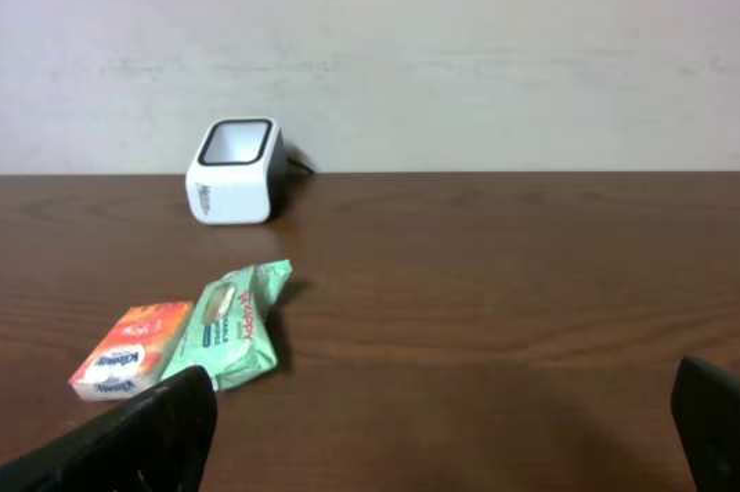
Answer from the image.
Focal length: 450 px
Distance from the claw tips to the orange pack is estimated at 275 millimetres.
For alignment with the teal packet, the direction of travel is left.
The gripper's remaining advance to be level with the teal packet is 165 millimetres.
